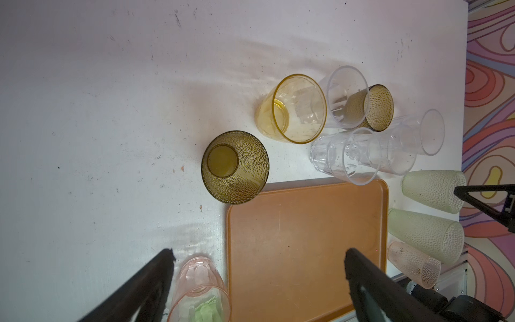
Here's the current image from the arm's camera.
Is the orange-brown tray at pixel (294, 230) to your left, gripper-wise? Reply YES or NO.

NO

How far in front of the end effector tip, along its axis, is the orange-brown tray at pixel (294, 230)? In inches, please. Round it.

7

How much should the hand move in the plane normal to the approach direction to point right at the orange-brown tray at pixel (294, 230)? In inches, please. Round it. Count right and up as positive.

3, -7

